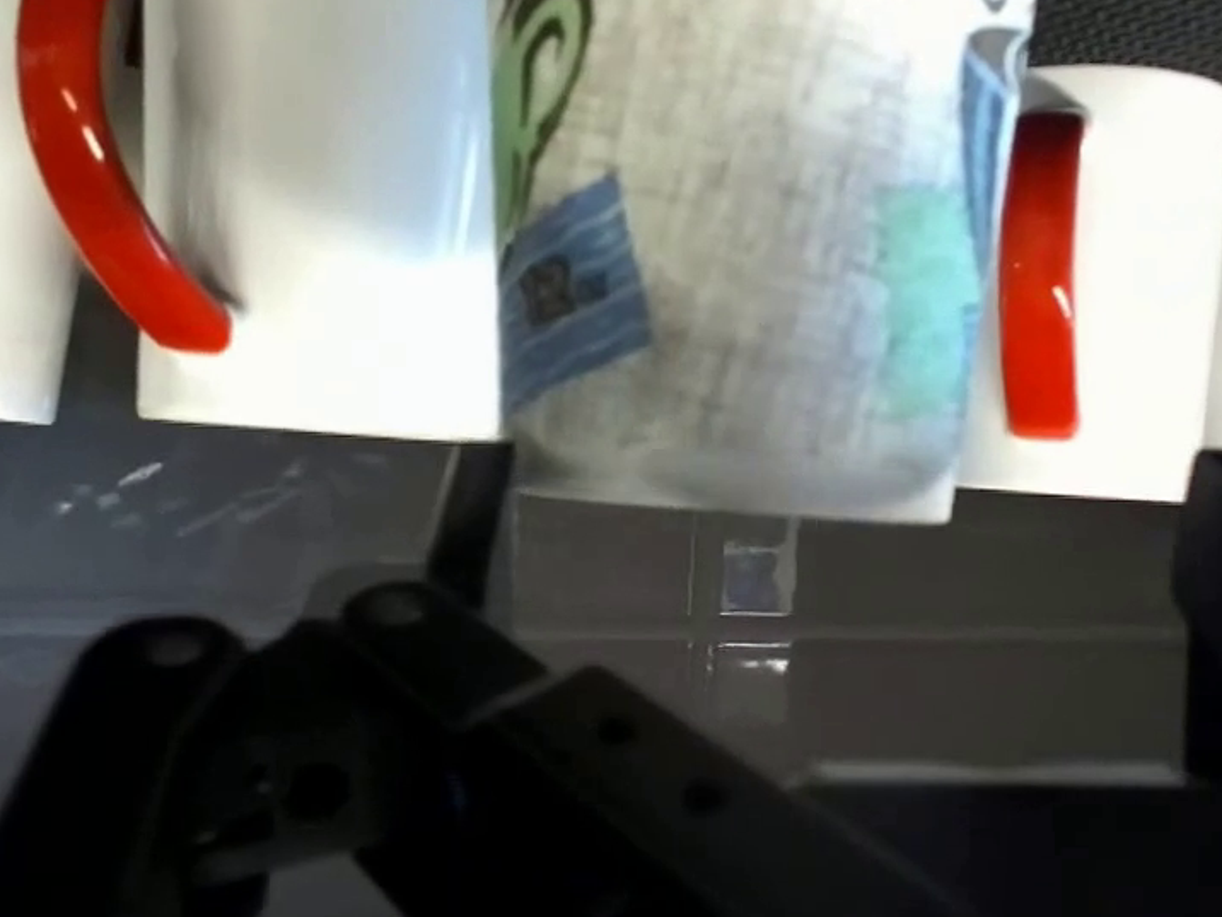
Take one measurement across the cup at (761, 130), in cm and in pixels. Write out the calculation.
Physical size ≈ 6.2 cm
Endpoints: (495, 130), (1011, 130)
Size in pixels = 1011 - 495 = 516 px
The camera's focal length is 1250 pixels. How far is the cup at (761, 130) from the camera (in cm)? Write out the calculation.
Depth = focal length · physical size / size in pixels = 1250 · 6.2 / 516 = 15.0 cm
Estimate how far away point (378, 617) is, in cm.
11.3
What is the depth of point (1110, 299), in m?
0.318
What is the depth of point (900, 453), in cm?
14.1
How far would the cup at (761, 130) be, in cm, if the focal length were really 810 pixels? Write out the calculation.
Depth = focal length · physical size / size in pixels = 810 · 6.2 / 516 = 9.7 cm
